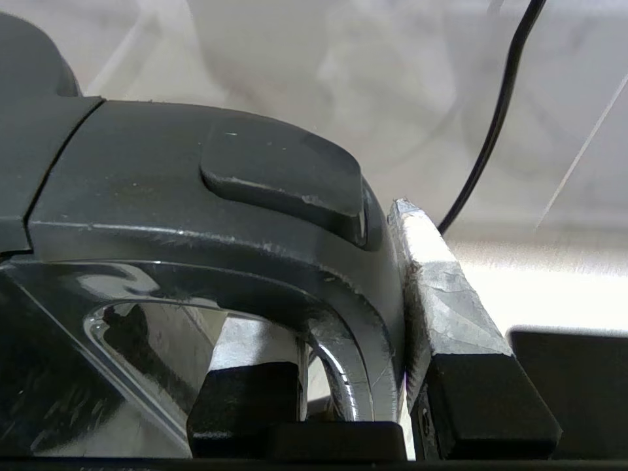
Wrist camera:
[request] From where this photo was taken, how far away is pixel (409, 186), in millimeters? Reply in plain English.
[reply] The camera is separated from pixel (409, 186) by 349 mm.
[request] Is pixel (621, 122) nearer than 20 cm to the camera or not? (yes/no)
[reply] No
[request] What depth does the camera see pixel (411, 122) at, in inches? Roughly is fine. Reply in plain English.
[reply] Pixel (411, 122) sits 12 in from the camera.
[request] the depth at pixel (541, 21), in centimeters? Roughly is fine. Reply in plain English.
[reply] Seen from the camera, pixel (541, 21) lies at a depth of 24 cm.
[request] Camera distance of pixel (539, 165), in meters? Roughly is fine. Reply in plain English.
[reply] The estimated depth of pixel (539, 165) from the camera is 0.32 m.
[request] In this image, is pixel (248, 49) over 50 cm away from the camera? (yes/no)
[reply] No
